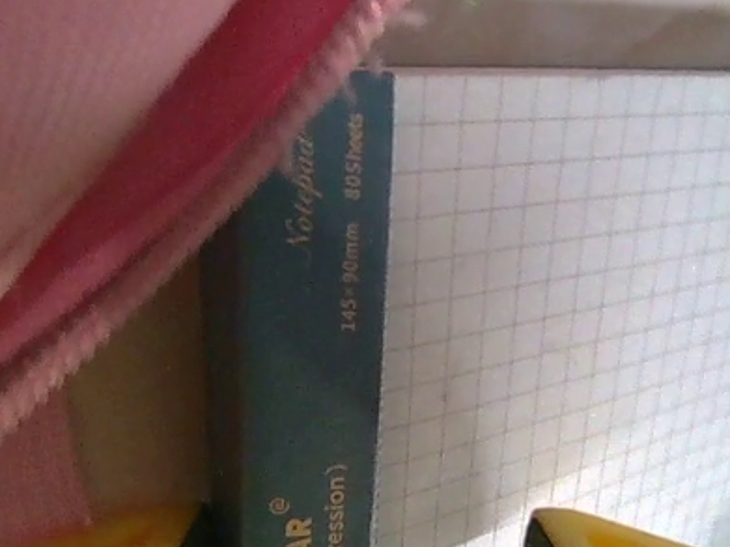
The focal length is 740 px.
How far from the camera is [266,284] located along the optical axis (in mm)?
77

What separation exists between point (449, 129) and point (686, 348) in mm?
72

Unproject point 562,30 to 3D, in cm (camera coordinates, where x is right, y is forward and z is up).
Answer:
(2.7, 10.2, 3.4)

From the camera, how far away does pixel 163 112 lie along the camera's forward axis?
0.07m

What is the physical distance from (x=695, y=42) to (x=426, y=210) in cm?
5.4

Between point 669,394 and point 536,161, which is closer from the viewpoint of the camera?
point 536,161

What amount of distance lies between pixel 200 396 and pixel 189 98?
38 mm

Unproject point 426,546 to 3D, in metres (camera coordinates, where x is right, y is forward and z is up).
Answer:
(0.010, 0.121, -0.045)

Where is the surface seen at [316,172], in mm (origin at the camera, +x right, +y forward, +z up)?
(-5, 76, 10)

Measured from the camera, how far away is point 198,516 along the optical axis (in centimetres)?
8.6

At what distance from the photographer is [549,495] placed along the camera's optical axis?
132 millimetres

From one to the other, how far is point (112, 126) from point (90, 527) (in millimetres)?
45

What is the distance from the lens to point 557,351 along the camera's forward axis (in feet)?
0.40

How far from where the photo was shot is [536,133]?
0.10 m

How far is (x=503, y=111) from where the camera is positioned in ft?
0.33

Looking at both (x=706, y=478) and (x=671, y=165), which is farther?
(x=706, y=478)

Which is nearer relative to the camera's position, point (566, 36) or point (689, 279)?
point (566, 36)

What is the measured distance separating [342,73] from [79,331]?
3.7 centimetres

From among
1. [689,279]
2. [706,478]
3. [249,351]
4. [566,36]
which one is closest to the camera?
[249,351]

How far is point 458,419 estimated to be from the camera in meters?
0.12

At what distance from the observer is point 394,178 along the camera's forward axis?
0.313ft

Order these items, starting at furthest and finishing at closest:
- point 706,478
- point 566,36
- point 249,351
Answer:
point 706,478
point 566,36
point 249,351

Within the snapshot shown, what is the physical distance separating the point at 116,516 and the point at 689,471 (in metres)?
0.12
